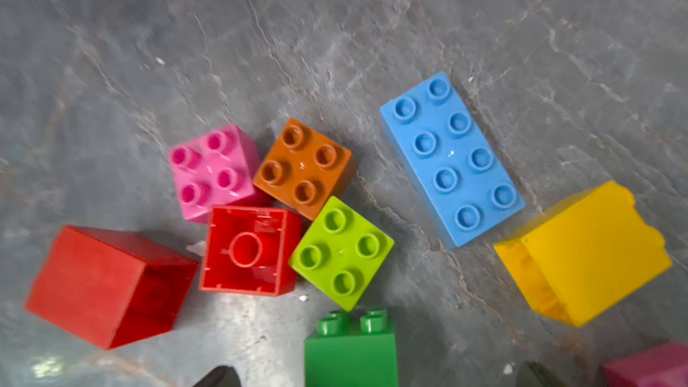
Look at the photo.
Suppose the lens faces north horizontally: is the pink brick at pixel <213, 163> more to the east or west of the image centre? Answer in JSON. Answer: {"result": "west"}
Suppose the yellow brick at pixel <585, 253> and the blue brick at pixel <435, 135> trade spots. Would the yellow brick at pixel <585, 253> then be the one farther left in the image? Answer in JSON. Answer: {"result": "yes"}
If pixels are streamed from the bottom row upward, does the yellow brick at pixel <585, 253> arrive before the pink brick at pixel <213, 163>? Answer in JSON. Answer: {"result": "yes"}
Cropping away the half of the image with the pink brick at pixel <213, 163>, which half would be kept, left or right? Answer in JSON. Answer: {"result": "right"}
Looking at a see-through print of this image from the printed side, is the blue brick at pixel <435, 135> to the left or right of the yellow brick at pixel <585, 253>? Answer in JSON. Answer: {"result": "left"}
